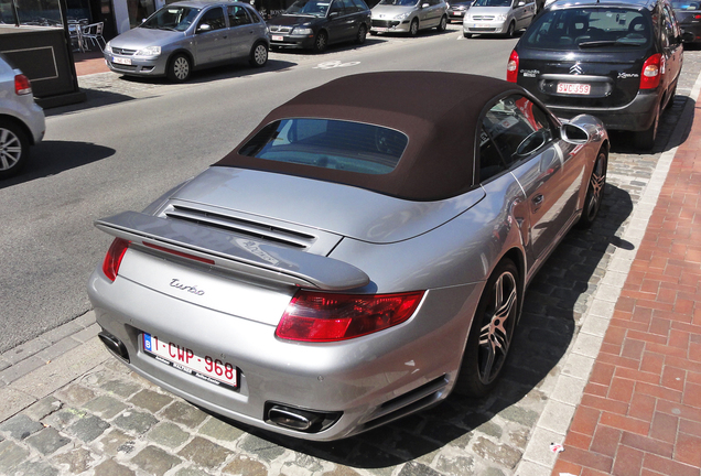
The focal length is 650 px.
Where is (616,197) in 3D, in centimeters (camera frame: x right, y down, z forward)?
(281, -43, 688)

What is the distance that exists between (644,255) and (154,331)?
13.7 ft

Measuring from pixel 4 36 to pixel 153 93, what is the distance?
3.01 m

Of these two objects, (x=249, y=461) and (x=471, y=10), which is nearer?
(x=249, y=461)

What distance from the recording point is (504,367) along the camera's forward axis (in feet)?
12.6

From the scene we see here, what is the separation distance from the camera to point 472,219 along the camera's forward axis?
334 cm

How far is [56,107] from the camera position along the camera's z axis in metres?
12.0

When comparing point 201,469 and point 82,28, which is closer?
point 201,469

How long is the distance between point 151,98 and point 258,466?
11108 mm

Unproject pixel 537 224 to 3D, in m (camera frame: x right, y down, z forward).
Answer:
(1.19, -0.09, 4.13)

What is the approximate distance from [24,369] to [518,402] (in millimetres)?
2931

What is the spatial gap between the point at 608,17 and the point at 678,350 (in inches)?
222

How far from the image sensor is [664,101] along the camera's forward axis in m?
9.13

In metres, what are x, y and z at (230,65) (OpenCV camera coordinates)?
(-3.22, -4.65, 17.56)

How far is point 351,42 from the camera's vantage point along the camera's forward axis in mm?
22531

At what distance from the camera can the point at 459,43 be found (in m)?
22.3

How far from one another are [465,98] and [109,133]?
7.54 m

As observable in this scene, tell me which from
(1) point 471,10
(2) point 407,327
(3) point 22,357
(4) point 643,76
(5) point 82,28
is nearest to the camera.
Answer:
(2) point 407,327

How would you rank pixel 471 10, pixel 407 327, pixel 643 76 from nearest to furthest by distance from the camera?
1. pixel 407 327
2. pixel 643 76
3. pixel 471 10

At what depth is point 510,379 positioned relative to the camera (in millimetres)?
3783

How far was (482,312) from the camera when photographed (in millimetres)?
3264

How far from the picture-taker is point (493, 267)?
332 centimetres
